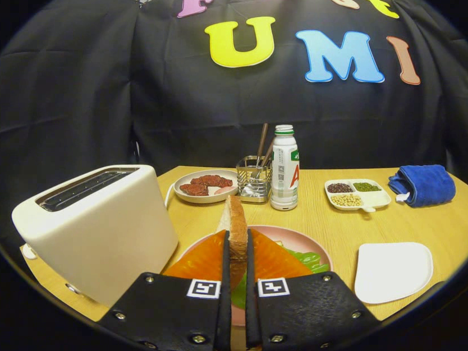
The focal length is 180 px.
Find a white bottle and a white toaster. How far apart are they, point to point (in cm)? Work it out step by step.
White bottle: at (285, 169), depth ~ 35.9 cm
White toaster: at (100, 225), depth ~ 12.1 cm
Offset in the image plane ~ 22.3 cm
Depth offset = 35.9 - 12.1 = 23.8 cm
Total distance = sqrt(offset in the image plane**2 + depth offset**2) = sqrt(22.3**2 + 23.8**2) = 32.6 cm
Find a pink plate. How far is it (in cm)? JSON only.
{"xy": [307, 241], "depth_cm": 23.8}
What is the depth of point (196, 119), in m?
0.757
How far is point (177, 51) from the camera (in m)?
0.700
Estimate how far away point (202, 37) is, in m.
0.659
